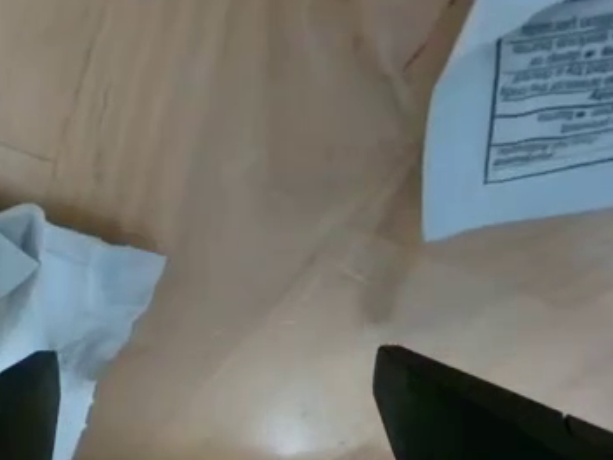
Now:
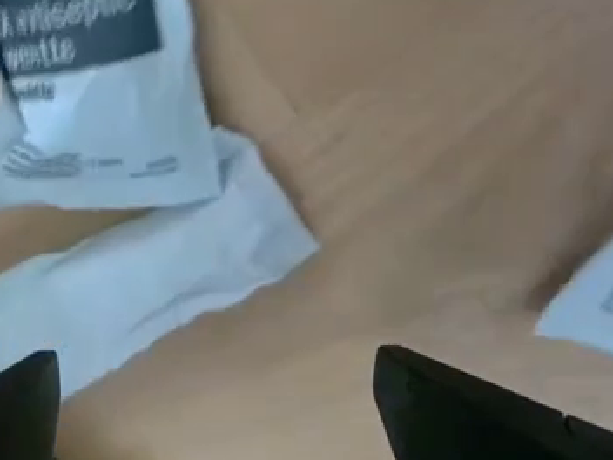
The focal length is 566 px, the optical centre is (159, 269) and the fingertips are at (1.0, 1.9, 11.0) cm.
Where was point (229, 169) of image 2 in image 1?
[32, 239]
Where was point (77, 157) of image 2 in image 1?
out of view
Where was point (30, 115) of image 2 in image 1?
out of view
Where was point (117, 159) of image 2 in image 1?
out of view
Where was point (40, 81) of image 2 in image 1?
out of view
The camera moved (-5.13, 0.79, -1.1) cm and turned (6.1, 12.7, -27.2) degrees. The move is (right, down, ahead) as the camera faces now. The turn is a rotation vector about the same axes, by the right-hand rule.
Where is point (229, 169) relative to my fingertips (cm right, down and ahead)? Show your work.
Match in image 1: (32, 239)
Lens distortion: small
With the camera's turn undone = (32, 239) rotated by (-6.1, -12.7, 27.2) degrees = (-87, 208)
Shift in x = -87 - 229 = -316 px
Pixels from centre = -87 - 159 = -246 px
Depth = (focal length * move right - pixels from centre * move ahead) / shift = (566 * (-5.13) - (-246) * (-1.1)) / (-316) = (-2903.58 - 270.6) / (-316) = -3174.18 / (-316) = 10.0 cm
Right of the camera = (x - centre x) * depth / focal length = (229 - 159) * 10.0 / 566 = 1.2 cm
Down from the camera = (y - centre y) * depth / focal length = (169 - 269) * 10.0 / 566 = -1.8 cm
From the fingertips = (right, down, depth) - fingertips = (1.2, -1.8, 10.0) - (1.0, 1.9, 11.0) = (0.2, -3.7, -1.0) cm
Would the fingertips close on that exact spot? no
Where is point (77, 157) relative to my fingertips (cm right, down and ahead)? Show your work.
Match in image 1: out of view, so can't triangulate
Estimated depth ≈ 9.6 cm
Right of the camera = (x - centre x) * depth / focal length = (77 - 159) * 9.6 / 566 = -1.4 cm
Down from the camera = (y - centre y) * depth / focal length = (157 - 269) * 9.6 / 566 = -1.9 cm
From the fingertips = (right, down, depth) - fingertips = (-1.4, -1.9, 9.6) - (1.0, 1.9, 11.0) = (-2.4, -3.8, -1.4) cm
Would the fingertips close on that exact spot? no
